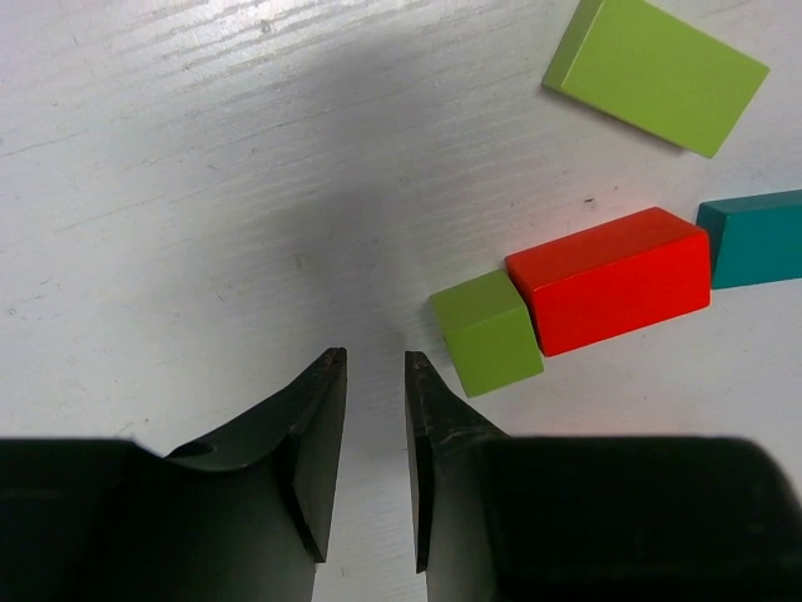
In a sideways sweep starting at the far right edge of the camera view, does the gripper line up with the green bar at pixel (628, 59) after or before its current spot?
Before.
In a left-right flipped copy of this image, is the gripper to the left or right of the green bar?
Right.
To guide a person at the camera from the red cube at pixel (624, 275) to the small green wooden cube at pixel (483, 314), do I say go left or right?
Left.
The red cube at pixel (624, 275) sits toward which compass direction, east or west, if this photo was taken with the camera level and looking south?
West.
